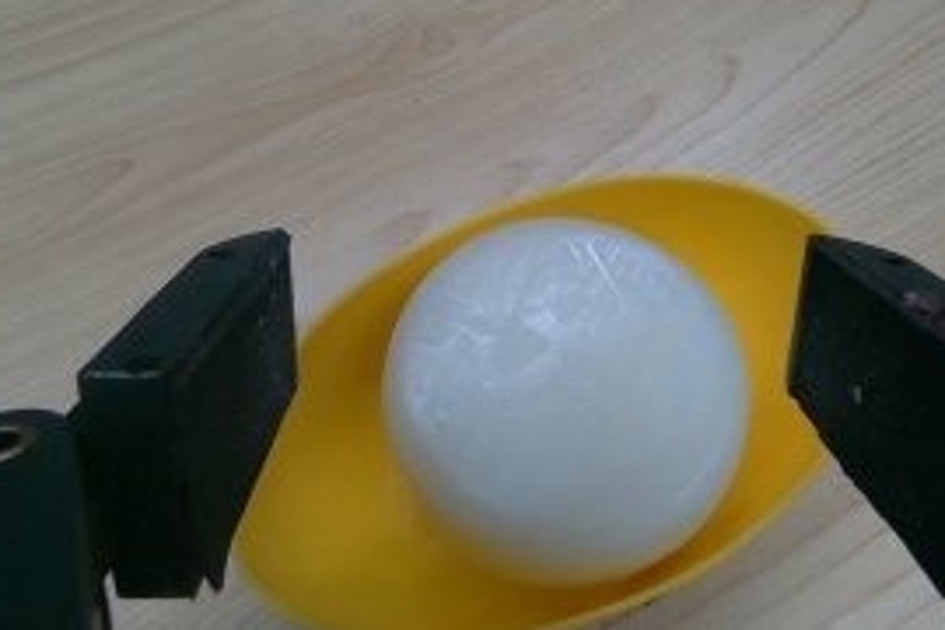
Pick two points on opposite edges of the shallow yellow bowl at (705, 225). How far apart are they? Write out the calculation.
Real size ≈ 7.5 cm
Opposite edges: (474, 219), (601, 615)
Apparent size = √((601 − 474)² + (615 − 219)²) = 416 px
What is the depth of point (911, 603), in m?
0.169
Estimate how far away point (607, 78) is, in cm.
24.7
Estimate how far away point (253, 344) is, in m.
0.083
